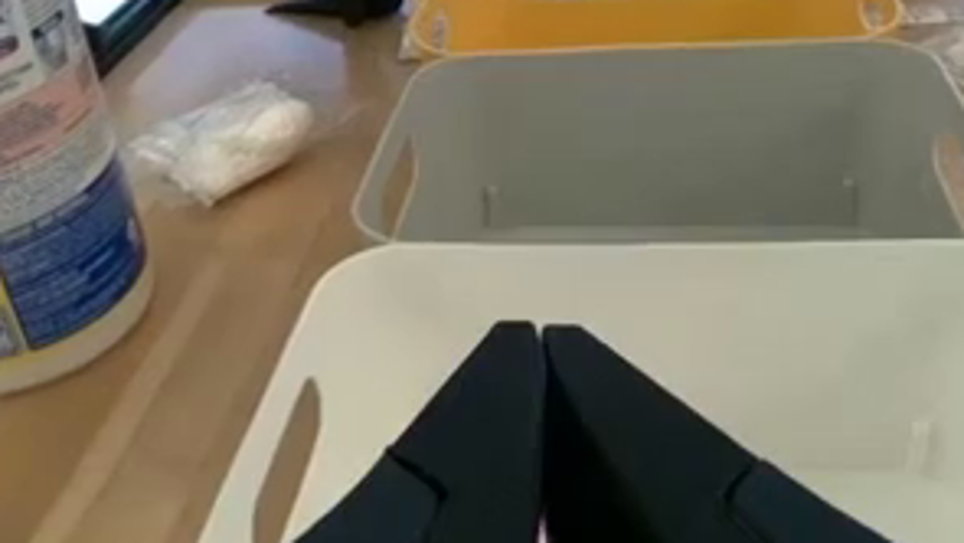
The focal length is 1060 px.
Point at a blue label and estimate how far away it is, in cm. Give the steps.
Location: (73, 256)
Edges: (12, 297), (135, 222)
Apparent size = √((135 − 12)² + (297 − 222)²) = 144 px
Actual size ≈ 5.7 cm
Depth = focal length × actual size / apparent size = 1060 × 5.7 / 144 = 42.0 cm
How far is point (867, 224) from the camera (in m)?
0.413
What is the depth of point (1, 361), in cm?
39.2
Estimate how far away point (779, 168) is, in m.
0.415
